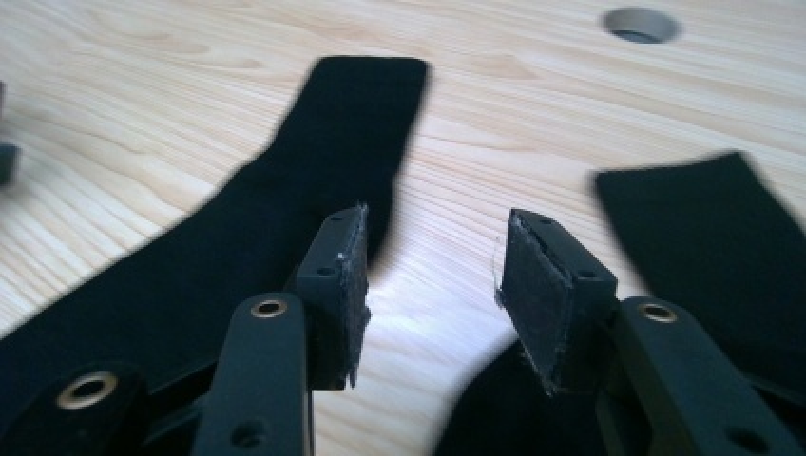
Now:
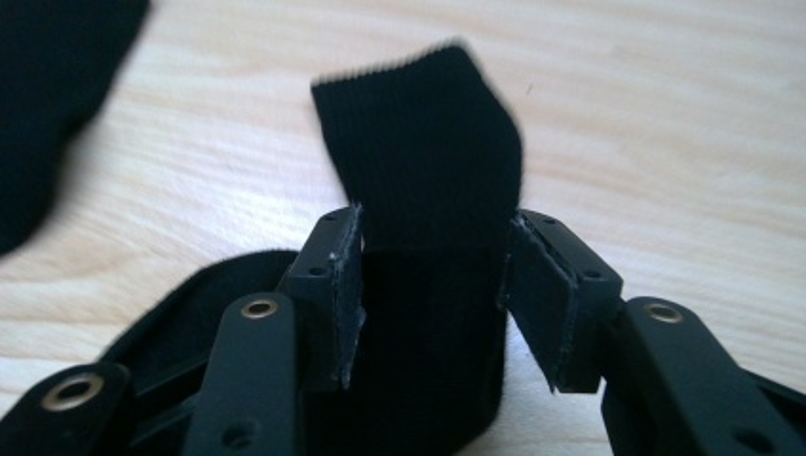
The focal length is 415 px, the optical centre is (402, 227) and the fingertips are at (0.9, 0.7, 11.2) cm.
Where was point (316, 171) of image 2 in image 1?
[602, 252]
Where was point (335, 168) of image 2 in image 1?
[626, 252]
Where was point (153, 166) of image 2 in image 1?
[454, 224]
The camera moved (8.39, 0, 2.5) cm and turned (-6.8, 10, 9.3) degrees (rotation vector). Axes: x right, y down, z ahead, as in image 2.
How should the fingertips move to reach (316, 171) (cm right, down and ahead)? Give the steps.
Match in image 1: (602, 252)
Lens distortion: small
Corrected for the turn = (602, 252) rotated by (6.8, -10, -9.3) degrees = (517, 178)
Shift in x = 517 - 316 = 201 px
Pixels from centre = 517 - 402 = 115 px
Depth = (focal length * move right - pixels from centre * move ahead) / shift = (415 * 8.39 - 115 * 2.5) / 201 = (3481.85 - 287.5) / 201 = 3194.35 / 201 = 15.9 cm
Right of the camera = (x - centre x) * depth / focal length = (316 - 402) * 15.9 / 415 = -3.3 cm
Down from the camera = (y - centre y) * depth / focal length = (171 - 227) * 15.9 / 415 = -2.1 cm
From the fingertips = (right, down, depth) - fingertips = (-3.3, -2.1, 15.9) - (0.9, 0.7, 11.2) = (-4.2, -2.8, 4.7) cm
Between the fingers? no
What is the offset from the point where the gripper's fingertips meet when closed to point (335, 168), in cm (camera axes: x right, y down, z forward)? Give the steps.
Match in image 1: (626, 252)
Lens distortion: small
Corrected for the turn = (626, 252) rotated by (6.8, -10, -9.3) degrees = (538, 174)
Shift in x = 538 - 335 = 203 px
Pixels from centre = 538 - 402 = 136 px
Depth = (focal length * move right - pixels from centre * move ahead) / shift = (415 * 8.39 - 136 * 2.5) / 203 = (3481.85 - 340) / 203 = 3141.85 / 203 = 15.5 cm
Right of the camera = (x - centre x) * depth / focal length = (335 - 402) * 15.5 / 415 = -2.5 cm
Down from the camera = (y - centre y) * depth / focal length = (168 - 227) * 15.5 / 415 = -2.2 cm
From the fingertips = (right, down, depth) - fingertips = (-2.5, -2.2, 15.5) - (0.9, 0.7, 11.2) = (-3.4, -2.9, 4.3) cm
Between the fingers? no
